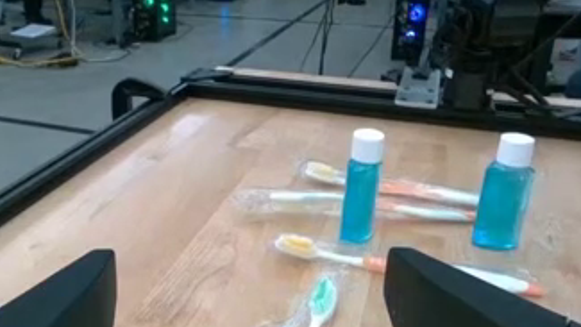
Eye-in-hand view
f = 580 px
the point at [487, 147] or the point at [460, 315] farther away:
The point at [487, 147]
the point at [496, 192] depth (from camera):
46cm
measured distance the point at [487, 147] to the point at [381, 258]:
29cm
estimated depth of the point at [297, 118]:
76cm
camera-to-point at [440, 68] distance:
79cm
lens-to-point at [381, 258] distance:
46cm
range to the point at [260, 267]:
44cm
